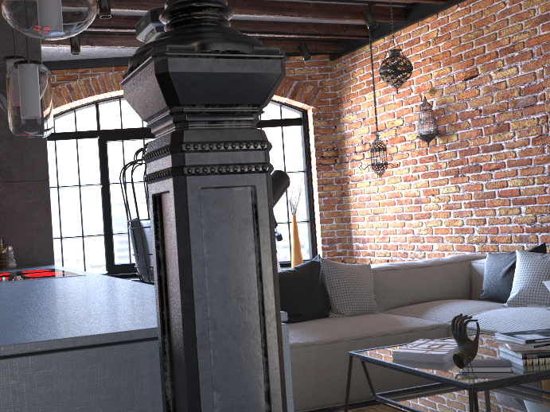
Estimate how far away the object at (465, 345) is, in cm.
256.1
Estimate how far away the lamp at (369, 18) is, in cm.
571.3
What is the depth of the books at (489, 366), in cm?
266.0
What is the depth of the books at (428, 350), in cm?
299.8
